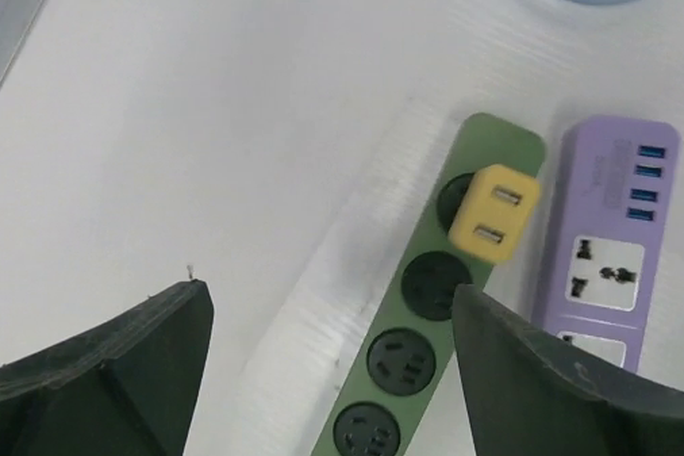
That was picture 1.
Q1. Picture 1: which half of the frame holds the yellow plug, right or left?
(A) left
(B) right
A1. (B) right

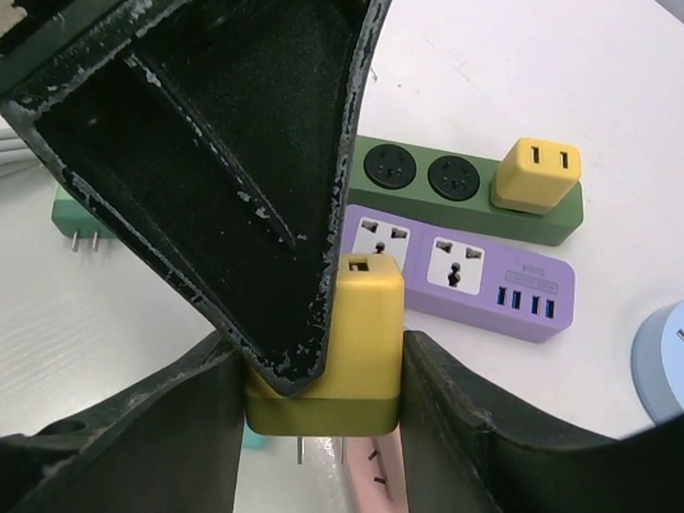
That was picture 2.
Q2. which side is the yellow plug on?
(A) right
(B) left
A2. (A) right

